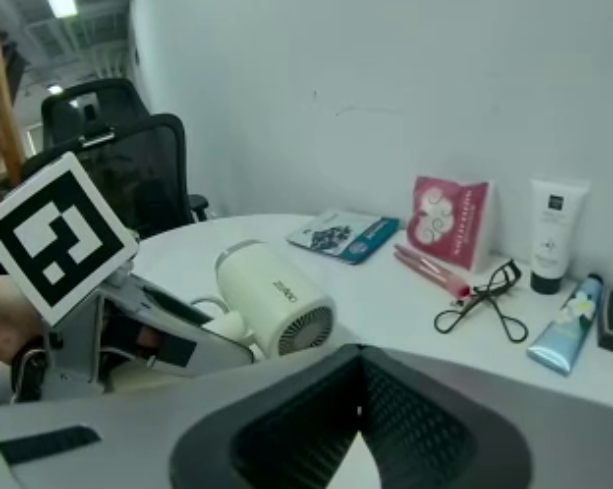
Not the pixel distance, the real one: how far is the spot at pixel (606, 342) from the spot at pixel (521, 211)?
That's roughly 15 centimeters.

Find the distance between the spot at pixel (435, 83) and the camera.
Its depth is about 28 centimeters.

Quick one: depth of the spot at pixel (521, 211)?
Depth: 26 centimeters.

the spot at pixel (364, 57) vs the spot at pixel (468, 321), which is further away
The spot at pixel (364, 57) is further away.

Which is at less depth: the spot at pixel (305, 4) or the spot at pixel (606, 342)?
I'd say the spot at pixel (606, 342).

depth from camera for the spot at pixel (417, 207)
Somewhere near 35 centimeters.

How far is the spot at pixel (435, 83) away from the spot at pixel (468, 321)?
About 26 centimeters, straight-line.

